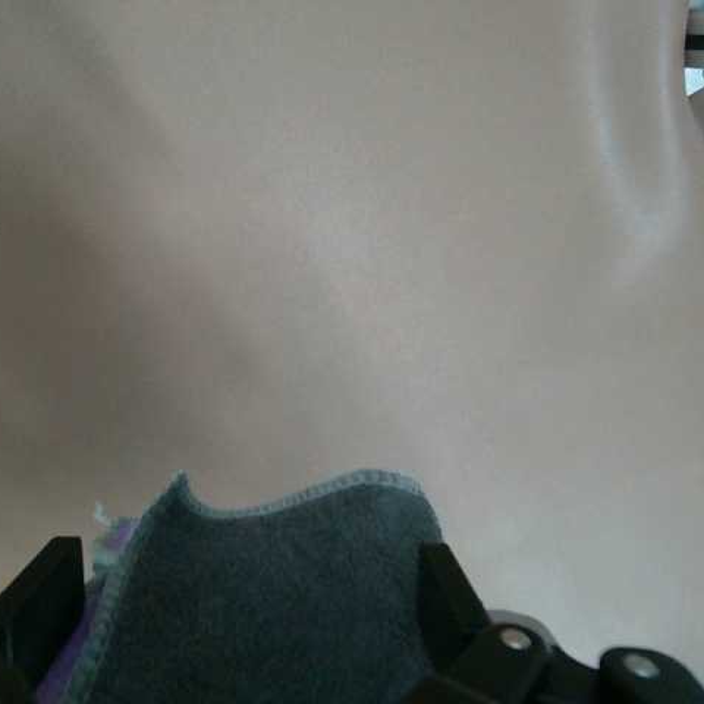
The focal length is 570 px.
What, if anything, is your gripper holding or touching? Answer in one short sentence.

Dark grey-blue cloth and some purple fabric are between my fingers and seem to be touching them, but I can't tell whether they're firmly held.

Operator question: how far should I jog the arm left/right and up/down to center on the towel at (270,588) (m)?

0.006 m right and 0.003 m down.

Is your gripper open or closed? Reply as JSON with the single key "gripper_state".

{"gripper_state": "open"}

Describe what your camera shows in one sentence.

Two black gripper fingers are at the bottom of the view with a dark grey-blue cloth with stitched edges and a bit of purple fabric between them, in front of a smooth, plain beige surface.

